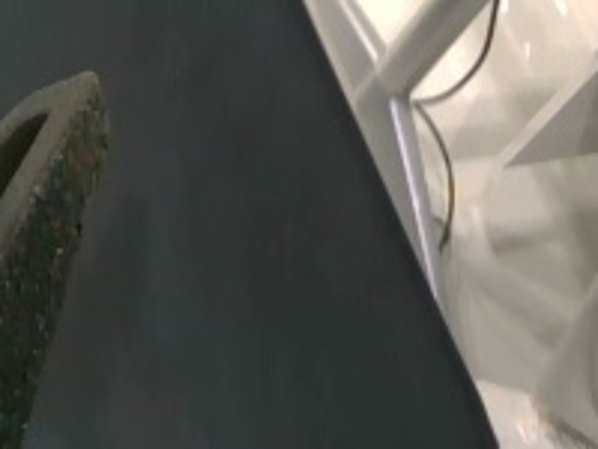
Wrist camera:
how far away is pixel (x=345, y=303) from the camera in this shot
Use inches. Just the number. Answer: 17
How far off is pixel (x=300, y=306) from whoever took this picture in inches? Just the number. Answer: 17
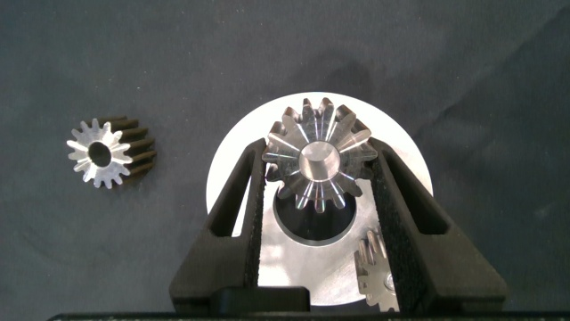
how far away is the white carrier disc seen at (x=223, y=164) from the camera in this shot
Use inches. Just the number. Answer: 7
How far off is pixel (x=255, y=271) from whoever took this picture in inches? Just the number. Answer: 3
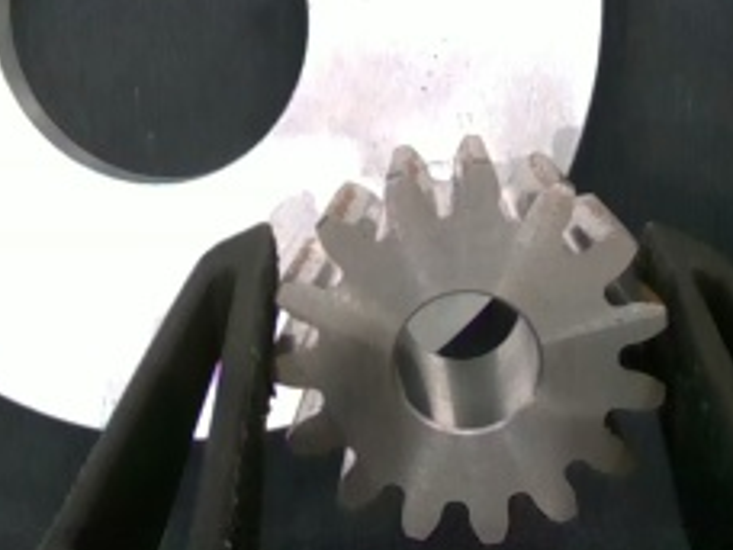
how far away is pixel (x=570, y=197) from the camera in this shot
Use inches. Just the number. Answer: 4
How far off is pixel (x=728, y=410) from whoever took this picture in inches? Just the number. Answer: 4
